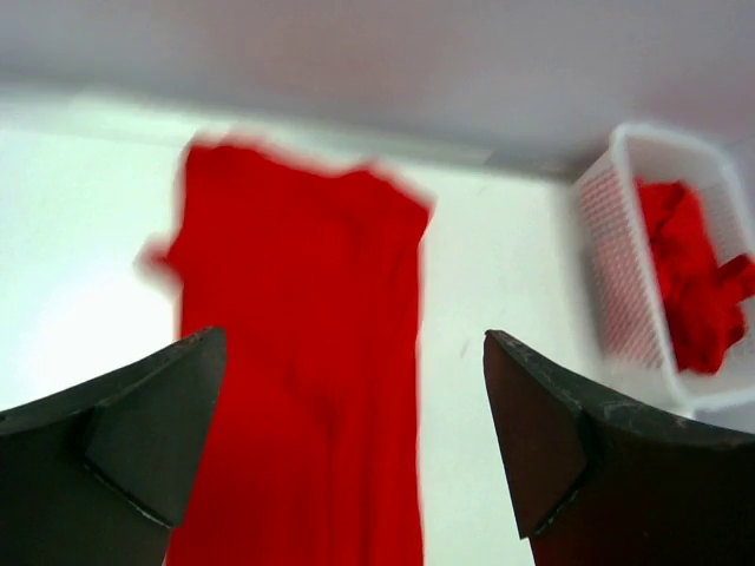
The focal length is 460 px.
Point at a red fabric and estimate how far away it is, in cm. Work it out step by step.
Pixel: (703, 294)
Edge pixels: (687, 186), (724, 358)
Apparent size = √((724 − 687)² + (358 − 186)²) = 176 px
Physical size ≈ 23.0 cm
Depth = focal length × physical size ÷ apparent size = 460 × 23.0 ÷ 176 = 60.1 cm
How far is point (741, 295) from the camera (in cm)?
62.7
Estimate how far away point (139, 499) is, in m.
0.096
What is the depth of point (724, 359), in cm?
63.7
